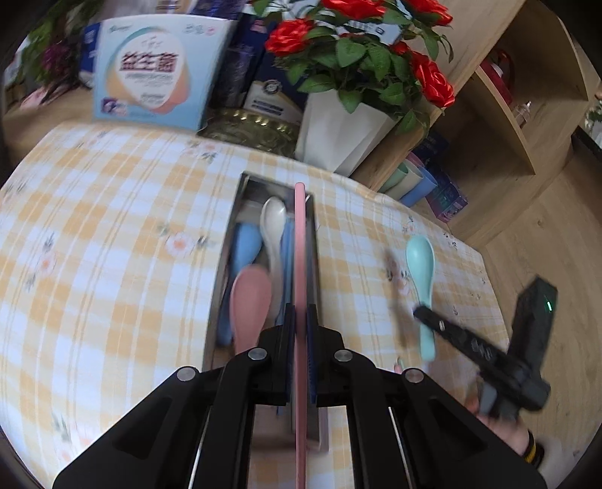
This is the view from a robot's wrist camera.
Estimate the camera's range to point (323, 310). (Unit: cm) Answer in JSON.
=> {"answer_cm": 25.3}
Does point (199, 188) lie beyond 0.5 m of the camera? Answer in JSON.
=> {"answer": false}
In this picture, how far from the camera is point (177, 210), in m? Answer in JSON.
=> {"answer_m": 0.243}
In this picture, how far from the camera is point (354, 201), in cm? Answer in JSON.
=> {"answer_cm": 39.5}
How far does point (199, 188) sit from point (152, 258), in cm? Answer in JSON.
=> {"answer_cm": 11.8}
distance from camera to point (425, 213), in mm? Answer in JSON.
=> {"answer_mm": 627}
